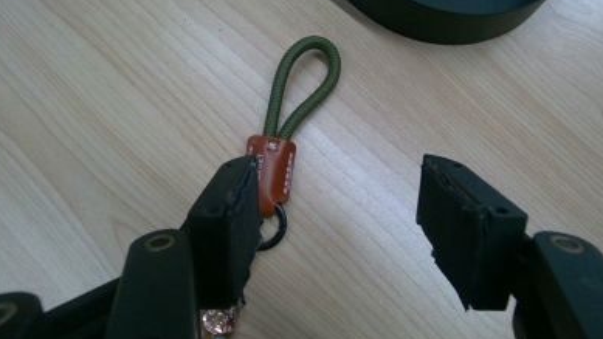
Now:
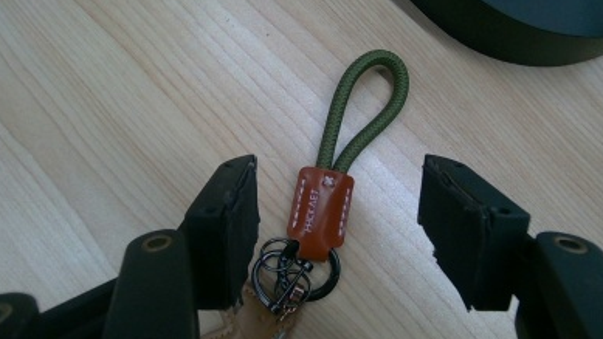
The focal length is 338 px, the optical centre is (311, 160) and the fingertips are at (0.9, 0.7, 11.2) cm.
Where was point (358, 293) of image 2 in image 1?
[305, 243]
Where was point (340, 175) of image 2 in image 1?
[282, 141]
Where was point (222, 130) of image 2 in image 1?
[182, 112]
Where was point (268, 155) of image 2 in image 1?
[223, 131]
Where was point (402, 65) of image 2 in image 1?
[333, 48]
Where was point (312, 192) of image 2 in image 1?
[259, 156]
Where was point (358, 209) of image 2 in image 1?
[302, 172]
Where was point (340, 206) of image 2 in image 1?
[284, 168]
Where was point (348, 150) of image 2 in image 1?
[289, 121]
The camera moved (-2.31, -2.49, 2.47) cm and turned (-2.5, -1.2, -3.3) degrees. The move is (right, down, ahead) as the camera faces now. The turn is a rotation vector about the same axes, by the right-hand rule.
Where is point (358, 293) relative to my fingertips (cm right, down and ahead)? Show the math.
In image 1: (305, 243)
Lens distortion: small
Without the rotation = (305, 243) rotated by (2.5, 1.2, 3.3) degrees = (308, 227)
Parallax in y = 227 - 293 = -66 px
Pixels from centre = 227 - 160 = 67 px
Depth = (focal length · move down - pixels from centre · move ahead) / parallax = (338 · (-2.49) - 67 · 2.47) / (-66) = (-841.62 - 165.49) / (-66) = -1007.11 / (-66) = 15.3 cm
Right of the camera = (x - centre x) · depth / focal length = (358 - 311) · 15.3 / 338 = 2.1 cm
Down from the camera = (y - centre y) · depth / focal length = (293 - 160) · 15.3 / 338 = 6.0 cm
Offset = (right, down, depth) - fingertips = (2.1, 6.0, 15.3) - (0.9, 0.7, 11.2) = (1.2, 5.3, 4.1) cm
Between the fingers? no
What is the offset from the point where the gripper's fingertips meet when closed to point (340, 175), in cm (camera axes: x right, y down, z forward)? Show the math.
In image 1: (282, 141)
Lens distortion: small
Without the rotation = (282, 141) rotated by (2.5, 1.2, 3.3) degrees = (291, 125)
Parallax in y = 125 - 175 = -50 px
Pixels from centre = 125 - 160 = -35 px
Depth = (focal length · move down - pixels from centre · move ahead) / parallax = (338 · (-2.49) - (-35) · 2.47) / (-50) = (-841.62 - (-86.45)) / (-50) = -755.17 / (-50) = 15.1 cm
Right of the camera = (x - centre x) · depth / focal length = (340 - 311) · 15.1 / 338 = 1.3 cm
Down from the camera = (y - centre y) · depth / focal length = (175 - 160) · 15.1 / 338 = 0.7 cm
Offset = (right, down, depth) - fingertips = (1.3, 0.7, 15.1) - (0.9, 0.7, 11.2) = (0.4, 0.0, 3.9) cm
Between the fingers? no
